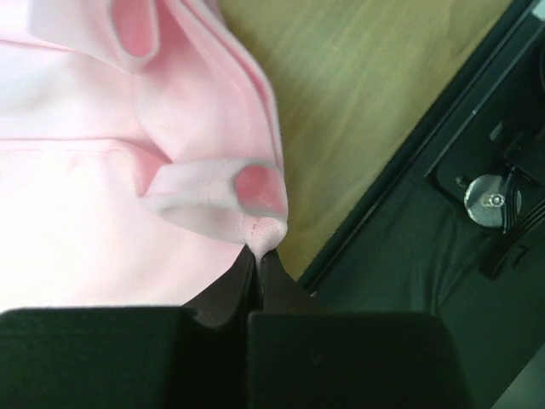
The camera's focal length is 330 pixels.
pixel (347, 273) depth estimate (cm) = 20.0
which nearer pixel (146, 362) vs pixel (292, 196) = pixel (146, 362)
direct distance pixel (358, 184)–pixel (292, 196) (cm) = 4.0
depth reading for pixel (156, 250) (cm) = 19.7
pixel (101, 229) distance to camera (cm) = 19.8
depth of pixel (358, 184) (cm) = 19.9
